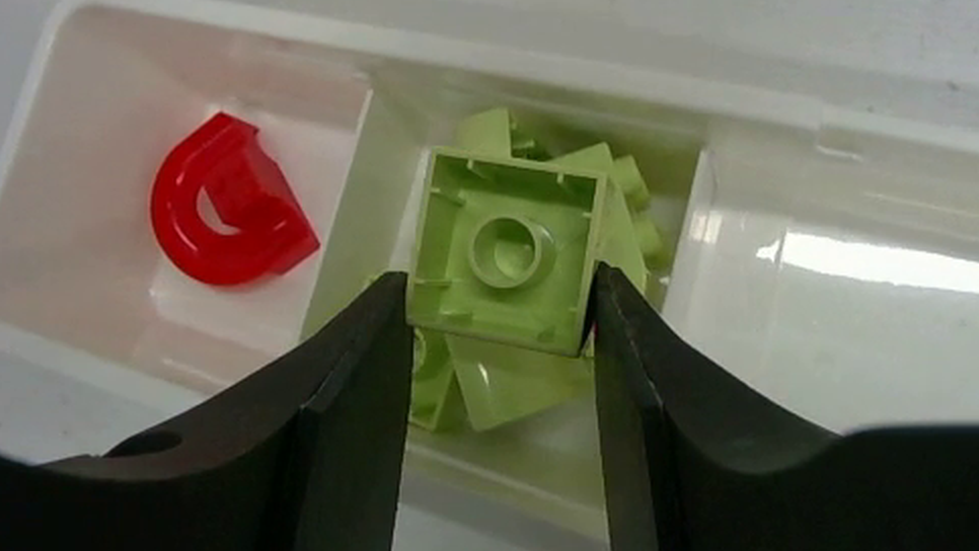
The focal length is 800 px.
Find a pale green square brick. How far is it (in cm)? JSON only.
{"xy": [505, 250], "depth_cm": 13.9}
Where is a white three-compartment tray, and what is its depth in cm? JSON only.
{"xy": [935, 144], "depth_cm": 14.9}
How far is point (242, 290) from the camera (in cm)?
24.7
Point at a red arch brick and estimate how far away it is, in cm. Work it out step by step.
Pixel: (228, 201)
Edges: (181, 141), (260, 278)
Apparent span = sqrt((260 - 181)**2 + (278 - 141)**2) = 158 px
Physical span ~ 4.8 cm
Depth = focal length * physical span / apparent span = 800 * 4.8 / 158 = 24.3 cm
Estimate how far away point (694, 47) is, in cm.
22.7
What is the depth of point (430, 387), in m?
0.18
